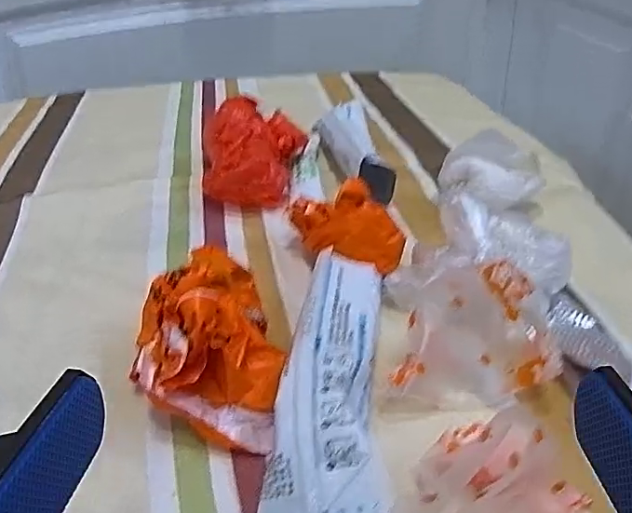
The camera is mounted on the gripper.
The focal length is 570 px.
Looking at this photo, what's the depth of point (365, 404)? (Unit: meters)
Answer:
Around 0.198 meters.
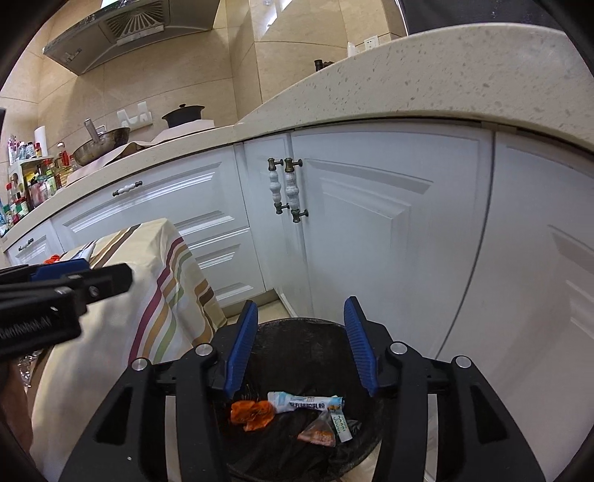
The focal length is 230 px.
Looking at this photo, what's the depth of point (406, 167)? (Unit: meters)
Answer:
Around 0.178 meters.
